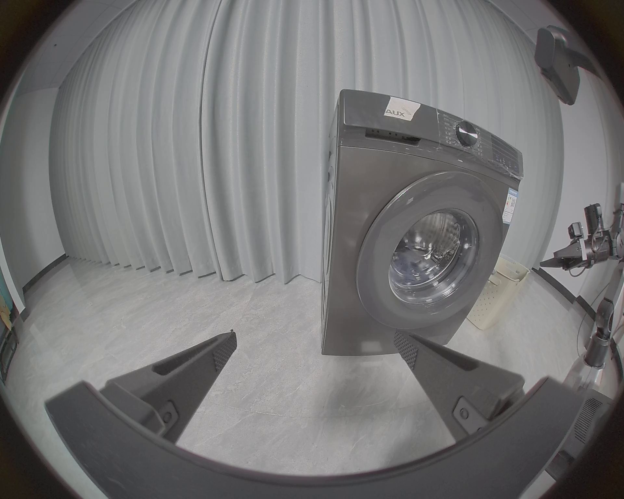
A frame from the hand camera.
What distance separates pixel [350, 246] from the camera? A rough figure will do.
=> Approximately 40 centimeters
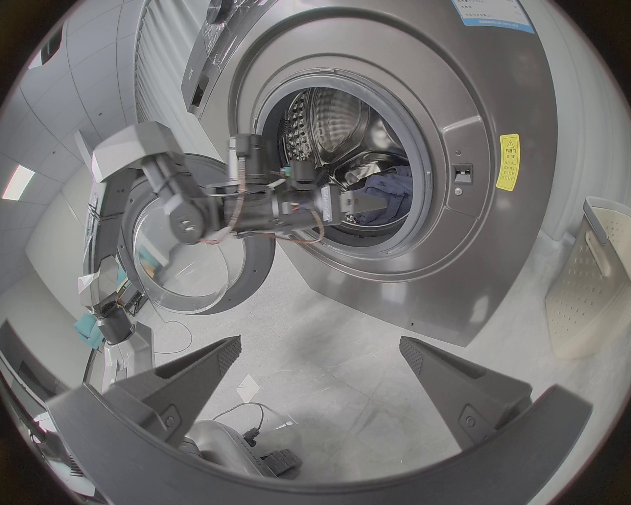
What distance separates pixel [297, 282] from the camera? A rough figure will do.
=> Approximately 84 centimeters
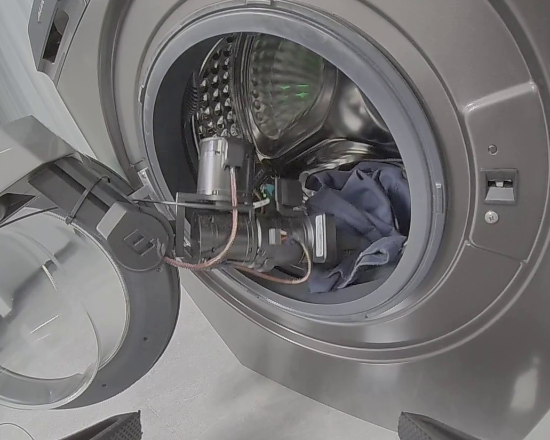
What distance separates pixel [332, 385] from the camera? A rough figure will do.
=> Approximately 40 centimeters
